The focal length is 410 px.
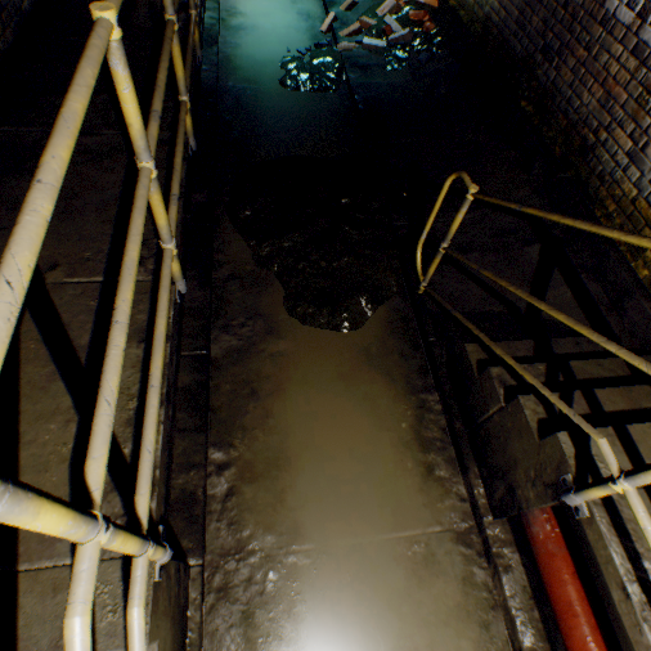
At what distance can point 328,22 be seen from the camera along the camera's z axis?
590cm

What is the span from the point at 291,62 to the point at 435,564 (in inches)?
225

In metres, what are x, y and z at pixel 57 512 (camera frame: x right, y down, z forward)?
(-0.46, 0.32, 0.73)

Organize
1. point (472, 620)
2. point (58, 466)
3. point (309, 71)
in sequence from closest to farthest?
point (58, 466) < point (472, 620) < point (309, 71)

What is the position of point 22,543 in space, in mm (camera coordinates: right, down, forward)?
(-1076, 767, 1512)

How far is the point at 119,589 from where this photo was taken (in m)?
1.48

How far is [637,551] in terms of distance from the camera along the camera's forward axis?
1758 millimetres

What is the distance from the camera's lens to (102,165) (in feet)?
8.34

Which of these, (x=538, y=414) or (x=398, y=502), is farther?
(x=398, y=502)

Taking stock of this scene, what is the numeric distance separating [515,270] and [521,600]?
235 cm

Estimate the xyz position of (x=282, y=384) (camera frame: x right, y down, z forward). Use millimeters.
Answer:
(-313, 411, 3003)

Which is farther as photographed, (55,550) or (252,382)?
(252,382)

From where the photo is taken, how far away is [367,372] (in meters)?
3.13

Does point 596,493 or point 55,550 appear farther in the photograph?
point 596,493

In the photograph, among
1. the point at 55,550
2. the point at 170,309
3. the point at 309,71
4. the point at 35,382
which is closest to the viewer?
the point at 55,550

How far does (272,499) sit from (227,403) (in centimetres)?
70

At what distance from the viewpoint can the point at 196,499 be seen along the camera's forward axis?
2.44 metres

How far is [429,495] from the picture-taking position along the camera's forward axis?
8.97ft

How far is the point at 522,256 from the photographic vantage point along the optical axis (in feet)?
11.6

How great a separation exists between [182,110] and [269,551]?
8.88ft

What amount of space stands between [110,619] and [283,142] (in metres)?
4.29

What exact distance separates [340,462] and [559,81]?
12.4 feet

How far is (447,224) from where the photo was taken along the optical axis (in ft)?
12.6
